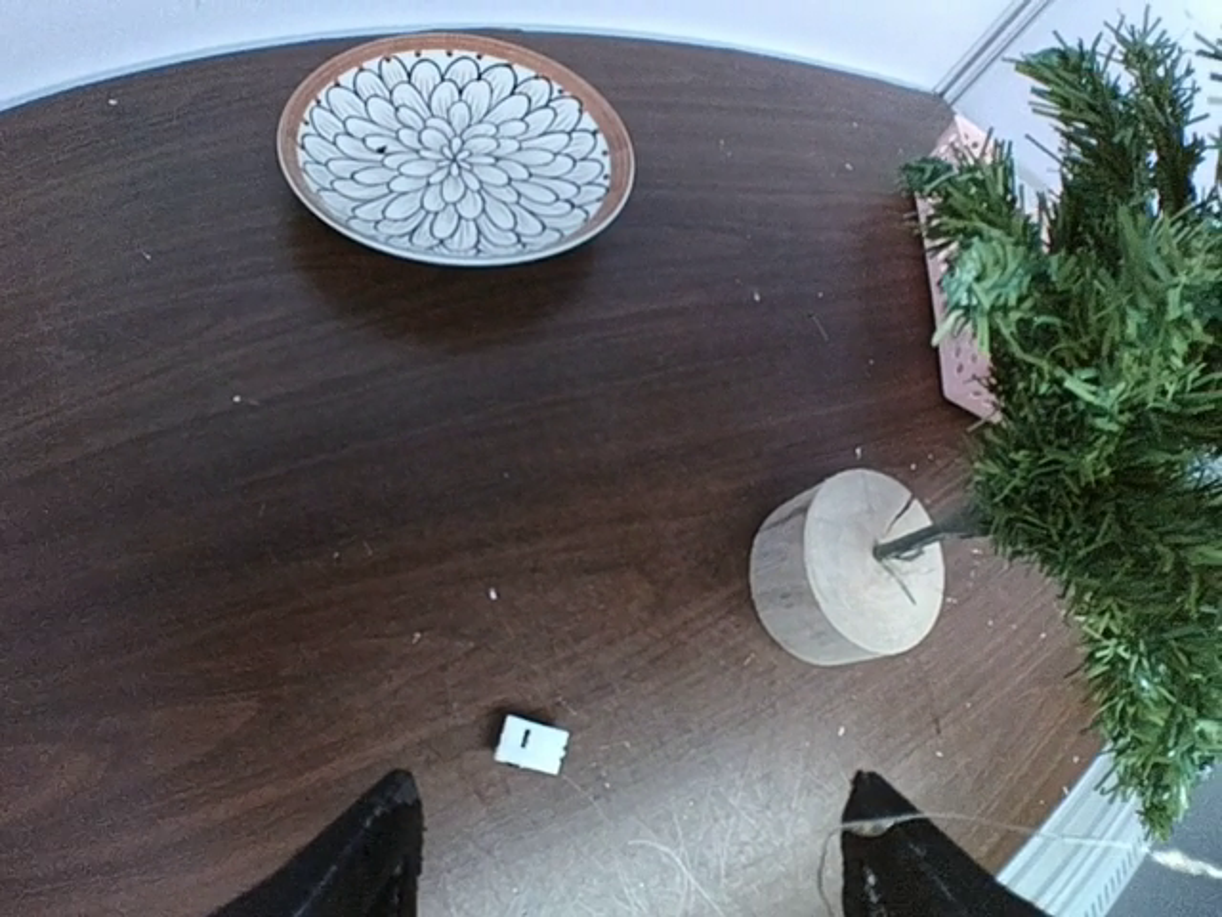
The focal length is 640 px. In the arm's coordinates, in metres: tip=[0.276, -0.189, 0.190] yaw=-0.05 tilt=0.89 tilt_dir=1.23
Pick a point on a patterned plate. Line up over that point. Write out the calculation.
Patterned plate: at (443, 148)
Where the gripper would land: (486, 766)
Offset right in the image ≈ -0.067 m
Offset up in the image ≈ 0.330 m
Image right, in the arm's axes = (cos(yaw), sin(yaw)) = (cos(-0.05), sin(-0.05)) = (0.999, -0.050)
Image up, in the arm's axes = (-sin(yaw), cos(yaw)) = (0.050, 0.999)
Move = offset right × image right + offset up × image up = -0.067 × (0.999, -0.050) + 0.330 × (0.050, 0.999) = (-0.050, 0.333) m
Goal = tip + move = (0.276, -0.189) + (-0.050, 0.333) = (0.226, 0.144) m
Length of the move = √((-0.050)² + 0.333²) = 0.337 m
Lined up before moving (within 0.02 m)? 0.337 ≥ 0.02, so no
